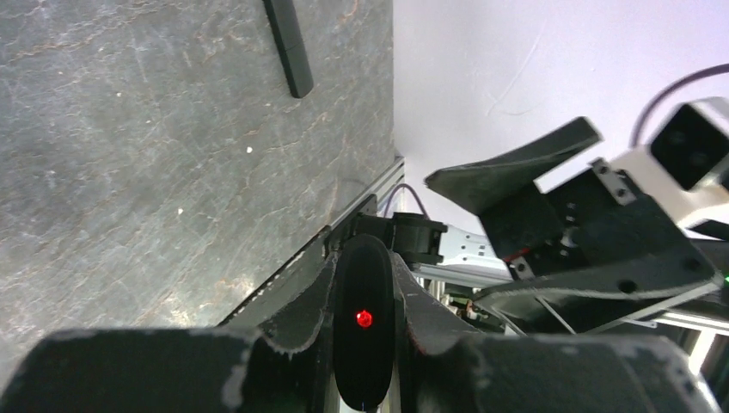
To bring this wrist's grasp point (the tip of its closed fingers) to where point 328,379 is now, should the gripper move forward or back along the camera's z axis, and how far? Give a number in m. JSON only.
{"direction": "back", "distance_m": 0.071}

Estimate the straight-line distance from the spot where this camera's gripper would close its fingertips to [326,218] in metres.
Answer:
0.403

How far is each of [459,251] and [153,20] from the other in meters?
0.463

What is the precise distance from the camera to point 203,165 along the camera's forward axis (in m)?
0.315

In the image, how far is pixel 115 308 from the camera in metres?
0.255

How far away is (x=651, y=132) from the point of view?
2.226ft

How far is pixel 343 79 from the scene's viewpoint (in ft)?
1.771

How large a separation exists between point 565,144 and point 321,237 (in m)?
0.361

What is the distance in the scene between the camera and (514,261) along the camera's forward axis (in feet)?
0.869

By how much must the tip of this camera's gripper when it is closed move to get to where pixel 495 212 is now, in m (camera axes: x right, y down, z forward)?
(0.096, -0.015, 0.127)

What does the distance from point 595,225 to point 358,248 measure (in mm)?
205

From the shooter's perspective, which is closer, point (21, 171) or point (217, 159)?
point (21, 171)

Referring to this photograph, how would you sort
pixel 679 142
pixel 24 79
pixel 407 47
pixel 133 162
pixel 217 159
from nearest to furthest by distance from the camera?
pixel 24 79
pixel 679 142
pixel 133 162
pixel 217 159
pixel 407 47

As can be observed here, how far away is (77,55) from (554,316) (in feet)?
1.040

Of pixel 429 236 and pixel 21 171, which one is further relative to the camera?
pixel 429 236

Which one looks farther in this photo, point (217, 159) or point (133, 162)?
point (217, 159)

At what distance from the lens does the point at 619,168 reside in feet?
0.815

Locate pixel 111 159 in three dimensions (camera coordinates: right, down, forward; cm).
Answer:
(-17.0, -3.1, 24.0)

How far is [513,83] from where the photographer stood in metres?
0.727

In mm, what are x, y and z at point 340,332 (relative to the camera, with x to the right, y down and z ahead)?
(-7, 28, 82)

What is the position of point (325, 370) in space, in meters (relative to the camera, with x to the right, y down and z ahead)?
(-0.009, 0.032, 0.073)

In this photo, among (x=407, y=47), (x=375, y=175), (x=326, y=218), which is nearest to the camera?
(x=326, y=218)

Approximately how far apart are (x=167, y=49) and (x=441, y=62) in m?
0.600

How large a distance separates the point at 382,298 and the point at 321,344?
2.1 cm

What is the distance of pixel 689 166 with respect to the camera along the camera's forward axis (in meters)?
0.219

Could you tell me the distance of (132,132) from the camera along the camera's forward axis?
0.827 feet

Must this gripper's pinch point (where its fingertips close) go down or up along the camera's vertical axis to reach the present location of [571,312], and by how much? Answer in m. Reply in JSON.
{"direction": "down", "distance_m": 0.042}
